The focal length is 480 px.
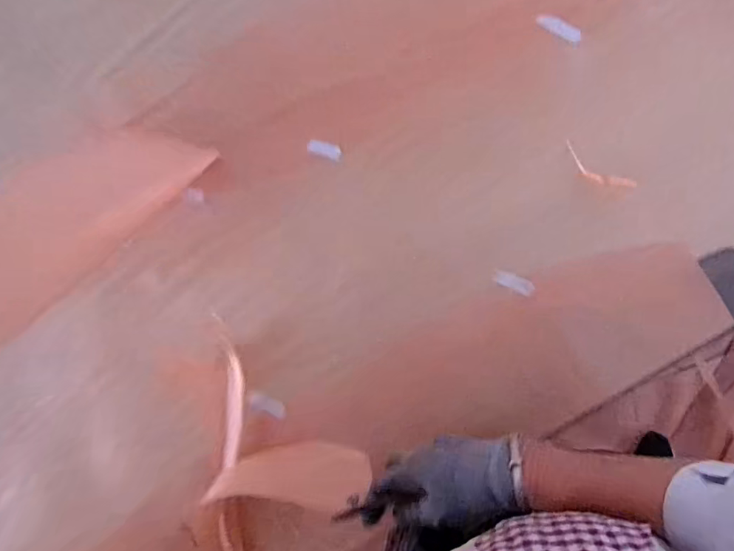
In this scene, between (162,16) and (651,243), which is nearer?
(651,243)

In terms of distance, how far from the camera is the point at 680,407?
41.04 inches

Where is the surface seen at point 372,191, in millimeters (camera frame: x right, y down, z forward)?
(10, -90, 524)

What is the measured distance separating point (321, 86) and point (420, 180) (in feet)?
0.513

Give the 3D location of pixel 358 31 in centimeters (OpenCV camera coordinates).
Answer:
(-0.5, -27.0, 54.6)

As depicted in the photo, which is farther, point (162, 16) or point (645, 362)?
point (162, 16)

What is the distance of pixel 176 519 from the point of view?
543 mm

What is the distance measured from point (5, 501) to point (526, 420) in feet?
1.894

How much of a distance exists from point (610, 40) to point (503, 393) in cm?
39.0

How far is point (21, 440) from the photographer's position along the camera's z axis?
0.595 meters

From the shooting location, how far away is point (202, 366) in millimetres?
532

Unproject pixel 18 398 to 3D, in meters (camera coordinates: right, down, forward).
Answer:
(-0.370, 0.134, 0.590)

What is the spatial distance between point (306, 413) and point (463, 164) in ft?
1.024

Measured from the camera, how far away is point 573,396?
460mm

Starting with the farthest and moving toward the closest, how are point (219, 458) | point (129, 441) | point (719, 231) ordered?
point (129, 441), point (219, 458), point (719, 231)

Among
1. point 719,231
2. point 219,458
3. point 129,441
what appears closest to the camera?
point 719,231

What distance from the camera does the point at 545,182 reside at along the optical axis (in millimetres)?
474

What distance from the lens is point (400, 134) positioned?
1.698ft

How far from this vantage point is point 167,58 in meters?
0.601

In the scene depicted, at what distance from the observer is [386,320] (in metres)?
0.516

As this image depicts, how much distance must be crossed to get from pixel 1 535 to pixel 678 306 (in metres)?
0.769

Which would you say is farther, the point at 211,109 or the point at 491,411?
the point at 211,109

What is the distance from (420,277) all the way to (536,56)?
0.265 meters
